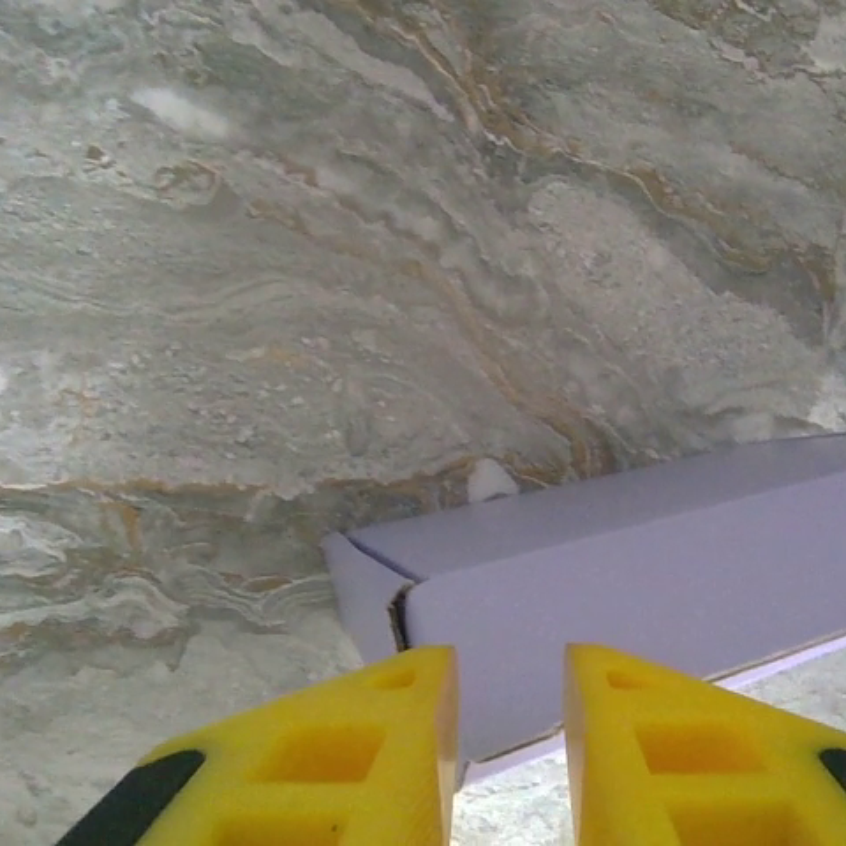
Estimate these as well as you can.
What's the remaining forward stroke to the box near (711, 564)?
Answer:
2.1 inches along the approach axis.
Do we move right or left to line up with the box near (711, 564)?
Answer:
I'm going with right.
